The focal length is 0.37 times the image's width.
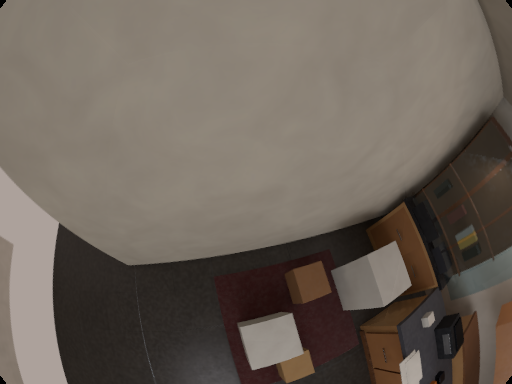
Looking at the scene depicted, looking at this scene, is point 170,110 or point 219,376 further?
point 219,376

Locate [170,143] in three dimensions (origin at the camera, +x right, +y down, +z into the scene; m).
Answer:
(-0.328, -0.186, 0.662)

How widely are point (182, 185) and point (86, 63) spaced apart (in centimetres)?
70.2

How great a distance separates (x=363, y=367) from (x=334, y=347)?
0.700m

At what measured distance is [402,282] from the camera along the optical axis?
58.88 inches

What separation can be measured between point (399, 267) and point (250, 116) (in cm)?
220.0

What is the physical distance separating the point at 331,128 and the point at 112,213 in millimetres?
1311

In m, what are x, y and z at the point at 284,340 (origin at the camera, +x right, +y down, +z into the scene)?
(0.274, 1.428, 1.422)

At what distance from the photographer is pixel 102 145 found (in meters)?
0.548

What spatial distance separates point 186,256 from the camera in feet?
6.457

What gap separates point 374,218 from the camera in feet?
9.531

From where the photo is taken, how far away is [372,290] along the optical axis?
1526mm

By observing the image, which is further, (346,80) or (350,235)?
(350,235)

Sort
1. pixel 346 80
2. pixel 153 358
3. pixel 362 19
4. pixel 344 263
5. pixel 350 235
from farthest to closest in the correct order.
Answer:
pixel 350 235
pixel 344 263
pixel 153 358
pixel 346 80
pixel 362 19

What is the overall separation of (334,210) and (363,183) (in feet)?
1.567

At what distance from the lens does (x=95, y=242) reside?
1.193m

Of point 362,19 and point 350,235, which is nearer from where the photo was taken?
point 362,19

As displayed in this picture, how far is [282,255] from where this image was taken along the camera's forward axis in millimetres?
2342

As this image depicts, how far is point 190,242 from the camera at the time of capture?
1.605 meters

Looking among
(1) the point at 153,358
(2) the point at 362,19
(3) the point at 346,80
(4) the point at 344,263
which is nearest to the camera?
(2) the point at 362,19

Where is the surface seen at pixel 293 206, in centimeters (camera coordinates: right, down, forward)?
(29.2, 11.3, 145.6)

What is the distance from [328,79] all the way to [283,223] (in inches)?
53.62

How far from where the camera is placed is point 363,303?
163.7 centimetres
